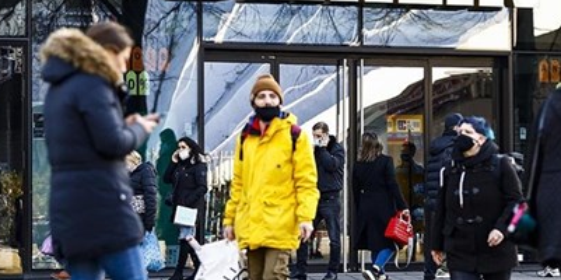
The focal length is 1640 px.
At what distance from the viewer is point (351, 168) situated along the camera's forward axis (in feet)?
66.5

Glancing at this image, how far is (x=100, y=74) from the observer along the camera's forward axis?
7.85m

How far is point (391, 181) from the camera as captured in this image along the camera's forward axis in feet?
58.5

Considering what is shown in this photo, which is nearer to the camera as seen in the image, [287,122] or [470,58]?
[287,122]

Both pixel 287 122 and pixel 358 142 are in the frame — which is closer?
pixel 287 122

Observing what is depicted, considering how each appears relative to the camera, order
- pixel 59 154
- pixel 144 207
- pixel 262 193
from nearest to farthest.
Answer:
pixel 59 154
pixel 262 193
pixel 144 207

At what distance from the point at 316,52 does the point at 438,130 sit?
1.85 metres

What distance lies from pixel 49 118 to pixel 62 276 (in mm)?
11277

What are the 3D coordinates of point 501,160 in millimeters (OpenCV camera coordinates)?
(1541, 142, 11411)

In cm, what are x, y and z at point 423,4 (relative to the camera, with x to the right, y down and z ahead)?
(177, -167, 2028)

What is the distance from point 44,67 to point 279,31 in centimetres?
1215

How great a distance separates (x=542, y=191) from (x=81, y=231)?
7.54 ft

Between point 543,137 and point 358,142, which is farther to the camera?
point 358,142

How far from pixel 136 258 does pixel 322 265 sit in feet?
39.9

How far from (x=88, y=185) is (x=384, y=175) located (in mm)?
10315

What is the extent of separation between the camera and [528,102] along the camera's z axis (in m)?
21.0

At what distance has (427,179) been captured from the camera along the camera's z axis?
56.8 feet

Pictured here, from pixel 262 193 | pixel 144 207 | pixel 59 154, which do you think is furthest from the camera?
pixel 144 207

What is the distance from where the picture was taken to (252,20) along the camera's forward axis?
1997 cm

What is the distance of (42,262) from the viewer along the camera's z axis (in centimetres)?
1926

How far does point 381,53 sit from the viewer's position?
2044cm

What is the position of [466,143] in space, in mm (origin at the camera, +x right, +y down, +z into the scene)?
(1294, 24, 11387)

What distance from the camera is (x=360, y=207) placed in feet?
58.6
